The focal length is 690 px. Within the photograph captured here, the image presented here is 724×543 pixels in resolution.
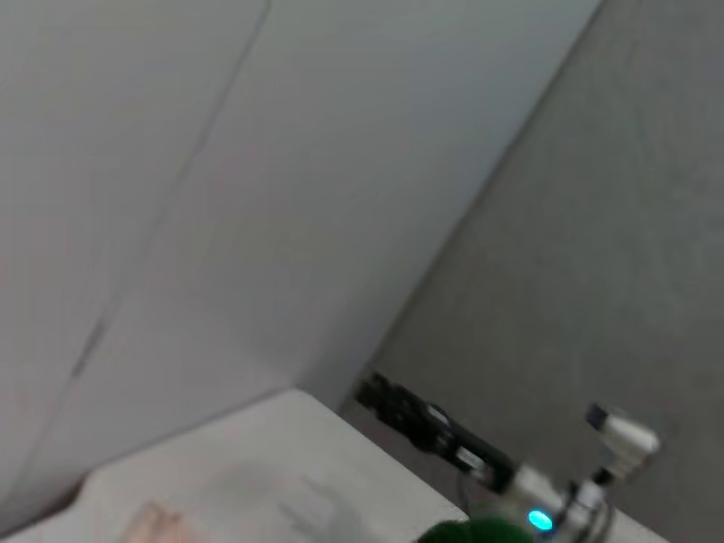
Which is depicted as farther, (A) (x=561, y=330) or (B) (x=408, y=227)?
(A) (x=561, y=330)

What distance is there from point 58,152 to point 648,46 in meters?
0.911

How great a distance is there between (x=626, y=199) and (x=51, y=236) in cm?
88.3

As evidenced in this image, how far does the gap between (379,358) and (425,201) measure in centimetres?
41.6

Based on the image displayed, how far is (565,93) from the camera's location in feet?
3.445

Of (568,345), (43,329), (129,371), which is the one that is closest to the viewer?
(43,329)

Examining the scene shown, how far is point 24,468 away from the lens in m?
0.479

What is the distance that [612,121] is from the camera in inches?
40.55

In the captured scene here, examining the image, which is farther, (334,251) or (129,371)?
(334,251)

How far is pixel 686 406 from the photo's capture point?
3.423 ft

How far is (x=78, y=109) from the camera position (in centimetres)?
32.9

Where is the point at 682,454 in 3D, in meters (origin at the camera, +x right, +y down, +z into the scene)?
(0.497, 0.273, 1.055)

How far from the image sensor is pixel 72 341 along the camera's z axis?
43.6cm

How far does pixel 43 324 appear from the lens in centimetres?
40.3

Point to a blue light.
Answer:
[537,519]

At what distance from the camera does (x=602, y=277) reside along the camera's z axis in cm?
106.5

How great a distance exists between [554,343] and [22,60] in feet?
3.144

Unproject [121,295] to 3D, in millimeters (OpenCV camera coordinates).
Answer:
(-152, 14, 451)
